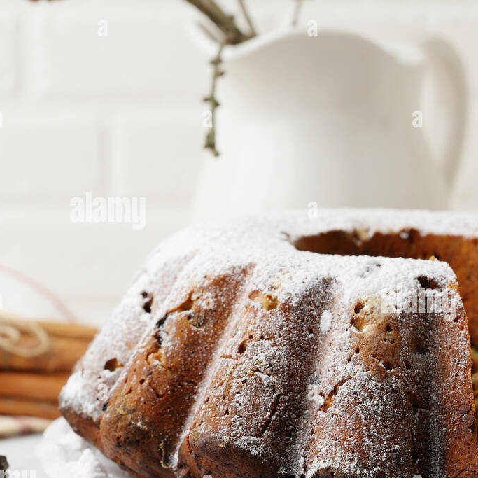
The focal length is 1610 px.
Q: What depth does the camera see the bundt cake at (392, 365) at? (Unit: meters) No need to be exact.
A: I'd estimate 0.58 m.
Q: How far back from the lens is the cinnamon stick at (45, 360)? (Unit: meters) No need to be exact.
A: 0.77 m.
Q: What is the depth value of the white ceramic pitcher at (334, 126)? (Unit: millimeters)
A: Approximately 730 mm.
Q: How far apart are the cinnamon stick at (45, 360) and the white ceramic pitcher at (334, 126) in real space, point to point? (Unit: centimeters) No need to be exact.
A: Looks like 18 cm.
